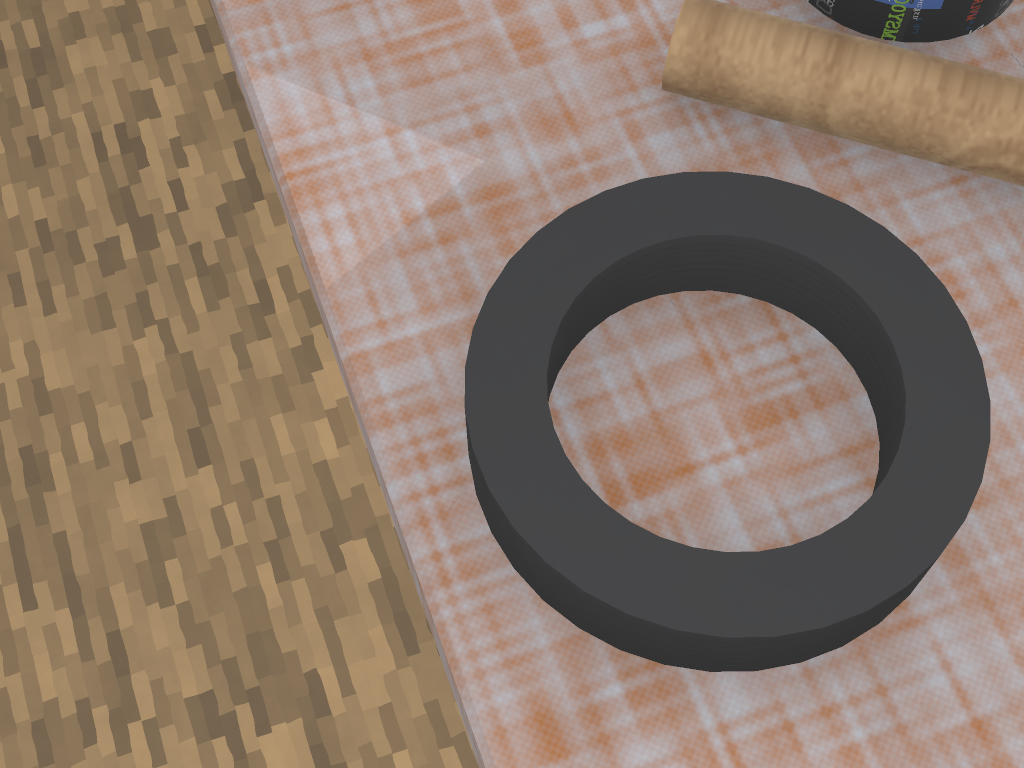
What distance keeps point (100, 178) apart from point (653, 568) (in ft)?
3.353

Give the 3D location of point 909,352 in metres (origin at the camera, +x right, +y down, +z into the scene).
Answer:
(0.085, -0.007, 0.293)

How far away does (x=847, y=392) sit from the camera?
315mm

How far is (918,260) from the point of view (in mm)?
303

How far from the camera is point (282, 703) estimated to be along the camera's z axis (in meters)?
0.976

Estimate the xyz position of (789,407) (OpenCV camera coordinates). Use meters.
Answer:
(0.064, 0.005, 0.314)

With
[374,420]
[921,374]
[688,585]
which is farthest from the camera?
[374,420]

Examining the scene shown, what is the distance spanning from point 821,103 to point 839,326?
0.189ft

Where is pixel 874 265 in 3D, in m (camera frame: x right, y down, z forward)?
(0.081, -0.026, 0.303)

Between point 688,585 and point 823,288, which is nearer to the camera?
point 688,585

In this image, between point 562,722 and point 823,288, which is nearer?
point 562,722

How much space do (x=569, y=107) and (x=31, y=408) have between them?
83.8 cm

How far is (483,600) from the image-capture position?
293 millimetres

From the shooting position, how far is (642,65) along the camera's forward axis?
0.361m

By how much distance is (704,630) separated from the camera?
0.264m

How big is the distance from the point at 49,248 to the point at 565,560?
3.232ft

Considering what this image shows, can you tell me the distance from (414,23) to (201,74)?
36.69 inches

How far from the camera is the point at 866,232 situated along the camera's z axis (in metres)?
0.307

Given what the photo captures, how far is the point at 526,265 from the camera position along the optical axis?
0.304 meters

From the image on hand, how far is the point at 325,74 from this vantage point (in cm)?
36.0

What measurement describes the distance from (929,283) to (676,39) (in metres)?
0.088

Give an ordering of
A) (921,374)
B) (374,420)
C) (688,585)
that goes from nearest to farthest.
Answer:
(688,585), (921,374), (374,420)
